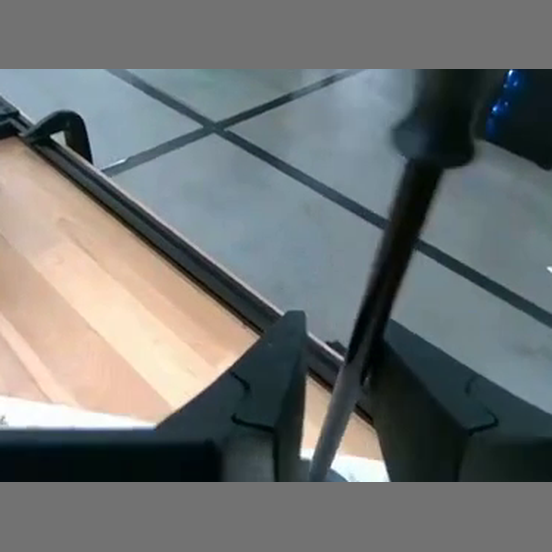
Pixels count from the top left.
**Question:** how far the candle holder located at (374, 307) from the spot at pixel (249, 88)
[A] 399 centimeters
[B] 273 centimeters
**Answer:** B

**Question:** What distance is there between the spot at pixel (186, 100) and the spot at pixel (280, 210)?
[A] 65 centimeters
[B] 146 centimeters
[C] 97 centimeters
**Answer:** C

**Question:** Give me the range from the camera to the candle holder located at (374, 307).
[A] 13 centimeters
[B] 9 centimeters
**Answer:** B

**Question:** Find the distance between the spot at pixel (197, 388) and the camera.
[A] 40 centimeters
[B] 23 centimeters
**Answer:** A

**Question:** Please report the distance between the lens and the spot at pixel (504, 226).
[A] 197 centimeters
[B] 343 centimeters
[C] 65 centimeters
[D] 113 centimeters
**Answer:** A

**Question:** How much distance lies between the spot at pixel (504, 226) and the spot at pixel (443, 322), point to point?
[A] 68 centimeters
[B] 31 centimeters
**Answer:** A

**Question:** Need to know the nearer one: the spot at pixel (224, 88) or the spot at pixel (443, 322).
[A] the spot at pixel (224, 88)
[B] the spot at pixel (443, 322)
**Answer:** B

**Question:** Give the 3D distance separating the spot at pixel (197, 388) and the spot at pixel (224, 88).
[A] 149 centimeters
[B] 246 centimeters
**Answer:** B

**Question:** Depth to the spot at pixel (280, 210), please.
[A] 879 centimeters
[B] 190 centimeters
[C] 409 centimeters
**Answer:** B

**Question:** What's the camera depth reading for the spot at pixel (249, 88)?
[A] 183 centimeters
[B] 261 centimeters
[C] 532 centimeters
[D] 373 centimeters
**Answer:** B

